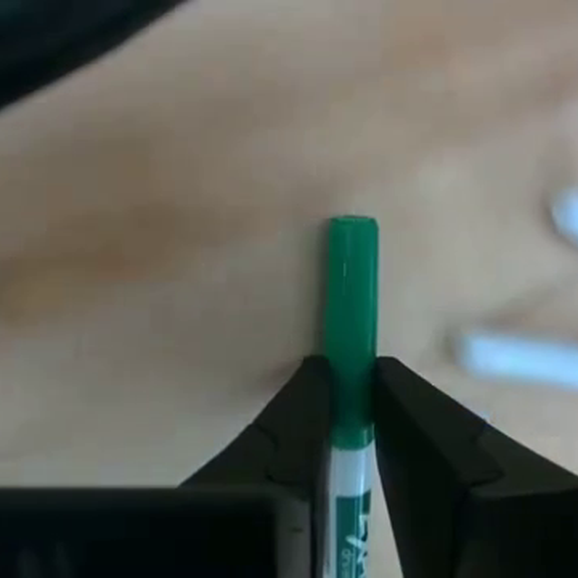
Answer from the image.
**Please find the distance between the green-capped marker at (350, 305) and the gripper's fingertips. Report lengths in centimeters.**
1.9 centimeters

